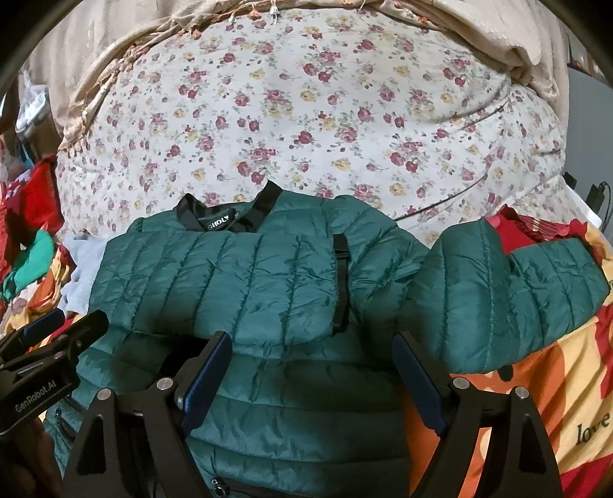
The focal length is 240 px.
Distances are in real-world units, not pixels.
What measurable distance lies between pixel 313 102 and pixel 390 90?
143 millimetres

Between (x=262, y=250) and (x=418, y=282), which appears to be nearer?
(x=418, y=282)

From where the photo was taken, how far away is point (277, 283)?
0.834 feet

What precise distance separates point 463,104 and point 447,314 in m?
0.418

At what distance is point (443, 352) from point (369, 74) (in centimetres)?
43.1

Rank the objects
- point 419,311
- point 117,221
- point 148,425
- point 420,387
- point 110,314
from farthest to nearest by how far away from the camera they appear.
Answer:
1. point 117,221
2. point 110,314
3. point 419,311
4. point 420,387
5. point 148,425

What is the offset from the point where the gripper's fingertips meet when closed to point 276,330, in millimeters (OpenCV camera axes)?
(-32, 21, 94)

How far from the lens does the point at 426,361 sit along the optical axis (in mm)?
81

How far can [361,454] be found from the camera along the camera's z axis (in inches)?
5.57

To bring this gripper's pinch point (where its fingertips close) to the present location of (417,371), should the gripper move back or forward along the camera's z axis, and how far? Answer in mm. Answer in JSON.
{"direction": "back", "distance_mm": 48}

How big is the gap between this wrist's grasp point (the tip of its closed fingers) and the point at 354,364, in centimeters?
10.2

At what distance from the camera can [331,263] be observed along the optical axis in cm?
25.6

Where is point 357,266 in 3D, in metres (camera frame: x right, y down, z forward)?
(0.054, -0.005, 0.260)

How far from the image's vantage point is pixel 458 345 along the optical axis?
0.159 m

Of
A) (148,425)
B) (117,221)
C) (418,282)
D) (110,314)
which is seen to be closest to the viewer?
(148,425)

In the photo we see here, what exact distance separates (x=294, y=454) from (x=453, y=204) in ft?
1.365

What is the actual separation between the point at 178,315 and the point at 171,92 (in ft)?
1.477

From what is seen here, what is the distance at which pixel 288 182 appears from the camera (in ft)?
1.206

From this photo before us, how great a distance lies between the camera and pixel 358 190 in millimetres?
359

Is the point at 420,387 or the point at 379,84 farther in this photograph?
the point at 379,84

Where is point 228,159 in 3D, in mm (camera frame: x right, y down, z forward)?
(-142, -197, 366)

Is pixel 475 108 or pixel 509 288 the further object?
pixel 475 108

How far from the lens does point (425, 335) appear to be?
0.176 meters

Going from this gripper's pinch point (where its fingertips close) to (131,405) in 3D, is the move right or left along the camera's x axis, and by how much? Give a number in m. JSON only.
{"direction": "left", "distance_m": 0.062}

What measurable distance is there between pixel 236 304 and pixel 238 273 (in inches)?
1.56

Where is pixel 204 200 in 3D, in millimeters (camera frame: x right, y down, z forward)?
(-189, -128, 387)

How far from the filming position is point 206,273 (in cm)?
26.1
